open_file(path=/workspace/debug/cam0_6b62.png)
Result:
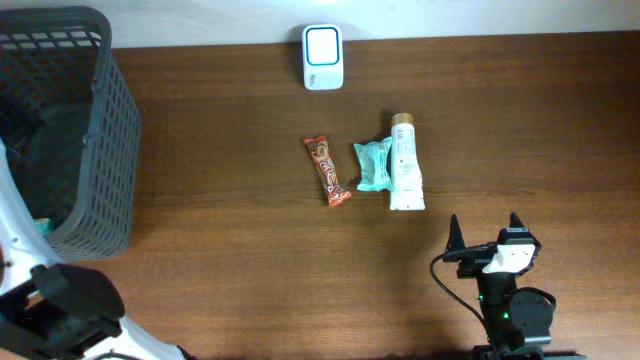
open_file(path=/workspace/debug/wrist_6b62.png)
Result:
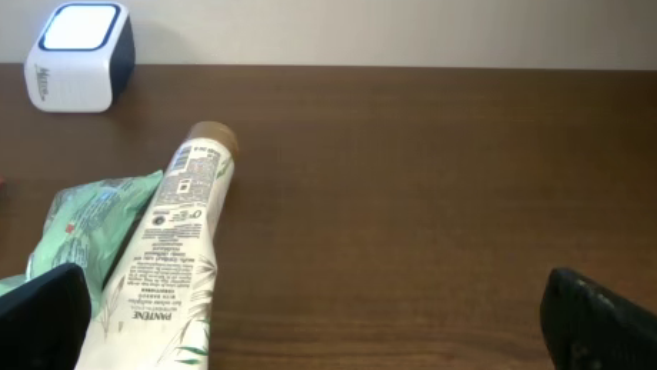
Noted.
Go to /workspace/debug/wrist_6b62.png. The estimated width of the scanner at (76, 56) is 11.8 cm.
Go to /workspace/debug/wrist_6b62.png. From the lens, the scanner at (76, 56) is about 48.5 cm away.
